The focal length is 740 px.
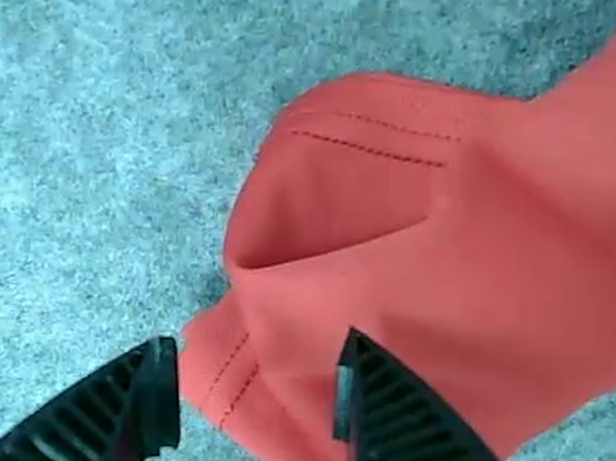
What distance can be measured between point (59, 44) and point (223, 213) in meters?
0.060

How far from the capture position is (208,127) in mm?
188

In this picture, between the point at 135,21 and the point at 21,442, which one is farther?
the point at 135,21

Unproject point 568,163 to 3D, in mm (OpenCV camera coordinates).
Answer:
(63, -17, 194)

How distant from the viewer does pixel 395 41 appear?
7.52 inches

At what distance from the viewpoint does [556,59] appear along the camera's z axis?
0.659ft

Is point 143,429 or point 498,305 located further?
point 498,305

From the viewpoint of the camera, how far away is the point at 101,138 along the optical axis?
184 millimetres

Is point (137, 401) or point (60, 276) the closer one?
point (137, 401)

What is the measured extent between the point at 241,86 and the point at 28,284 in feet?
0.255

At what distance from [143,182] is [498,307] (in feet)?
0.313

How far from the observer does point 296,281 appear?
0.611 feet

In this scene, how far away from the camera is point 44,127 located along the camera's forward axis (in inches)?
7.15

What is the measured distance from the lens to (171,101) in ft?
0.606

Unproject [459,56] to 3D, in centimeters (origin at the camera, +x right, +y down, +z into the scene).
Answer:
(3.8, -4.4, 19.5)

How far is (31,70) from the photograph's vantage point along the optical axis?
177 mm

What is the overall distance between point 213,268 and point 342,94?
0.187 ft

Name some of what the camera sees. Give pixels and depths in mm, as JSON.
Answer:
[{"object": "red shirt", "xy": [468, 250], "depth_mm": 193}]
